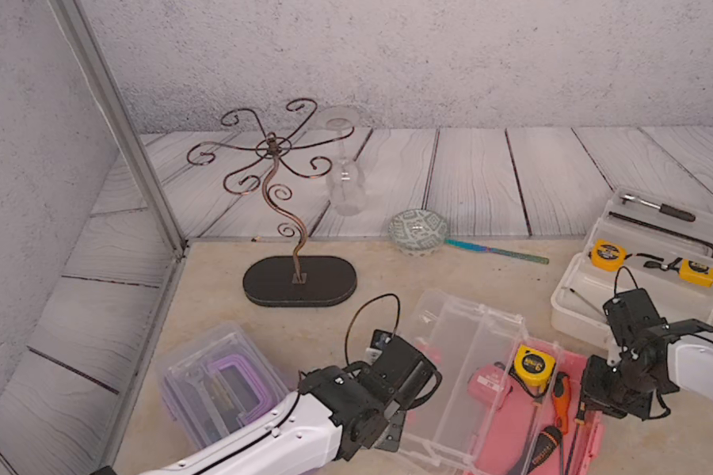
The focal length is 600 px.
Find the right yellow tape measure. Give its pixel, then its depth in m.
(707, 279), 1.039 m
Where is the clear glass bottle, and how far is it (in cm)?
(347, 185), 107.0 cm
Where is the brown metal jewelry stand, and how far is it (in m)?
(299, 280), 1.144 m
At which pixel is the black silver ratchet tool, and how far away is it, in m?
(625, 197), 1.138 m
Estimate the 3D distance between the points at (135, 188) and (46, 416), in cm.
46.5
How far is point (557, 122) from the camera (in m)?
1.08
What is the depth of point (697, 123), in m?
1.07
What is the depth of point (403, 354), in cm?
65.9
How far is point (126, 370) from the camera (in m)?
1.08
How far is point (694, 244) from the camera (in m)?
1.07
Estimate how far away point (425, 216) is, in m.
1.22
